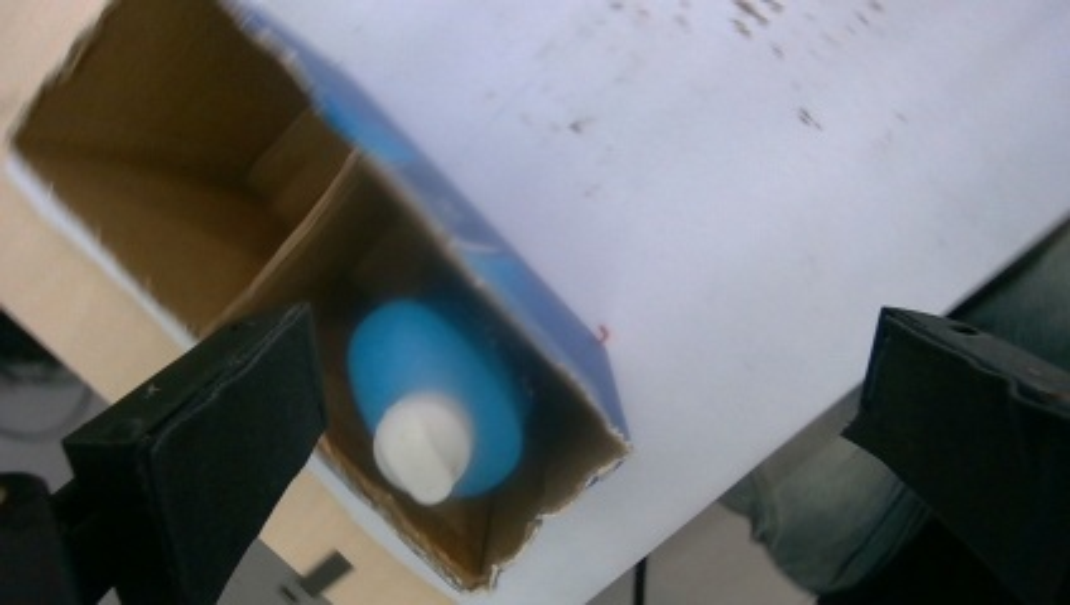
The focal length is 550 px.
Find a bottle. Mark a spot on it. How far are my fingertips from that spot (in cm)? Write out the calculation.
Where the fingertips would meet: pixel (582, 339), depth ~ 11.4 cm
Bottle: pixel (435, 399), depth ~ 18.6 cm
Ahead = object depth - fingertip depth = 18.6 - 11.4 = 7.2 cm
Right of the fingertips ~ -4.4 cm
Down from the fingertips ~ 2.5 cm
Distance = sqrt(ahead**2 + right**2 + down**2) = sqrt(7.2**2 + (-4.4)**2 + 2.5**2) = 8.8 cm
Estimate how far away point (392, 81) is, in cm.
34.7
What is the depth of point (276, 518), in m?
0.419
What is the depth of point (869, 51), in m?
0.336
